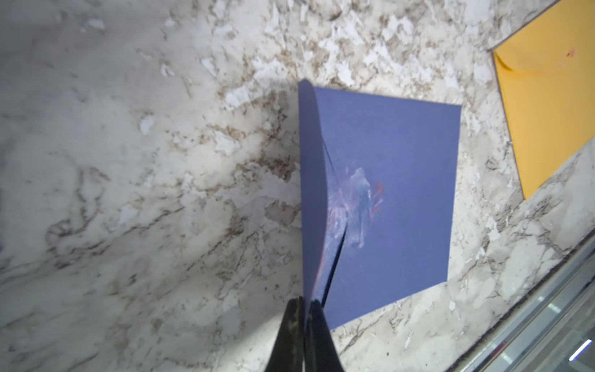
Identify whether the blue envelope located at (379,146) is left or right of the gripper in the image.
1. left
2. right
2
How far above or below the gripper's pointing line is the yellow envelope located at (544,59) in the wrist camera image?
1. down: 9.8 centimeters
2. up: 9.8 centimeters
2
Identify whether the yellow envelope located at (544,59) is left or right of the gripper in the image.
1. left
2. right
2
Please tell me if, in the camera image, the end effector must shift up or down to be aimed at the blue envelope located at (379,146).
1. up
2. down
1
